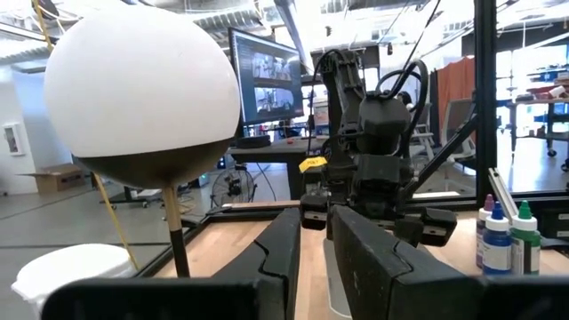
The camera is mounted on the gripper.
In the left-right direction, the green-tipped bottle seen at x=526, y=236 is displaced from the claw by 0.324 metres to the right.
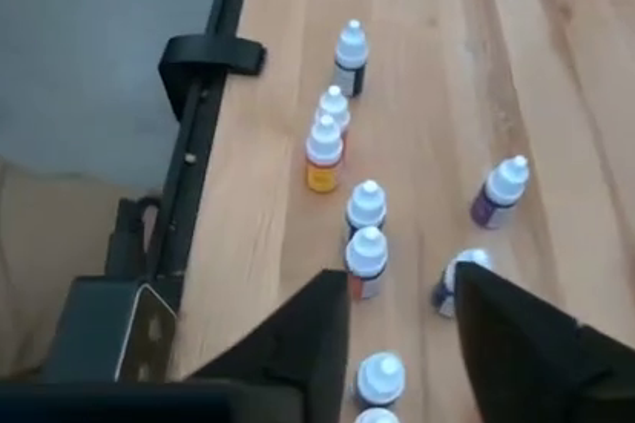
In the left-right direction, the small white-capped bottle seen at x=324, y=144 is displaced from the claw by 0.026 metres to the left.
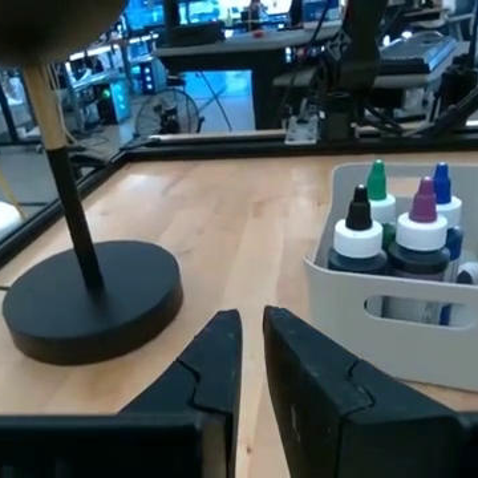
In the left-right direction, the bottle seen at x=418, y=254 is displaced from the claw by 0.112 metres to the right.
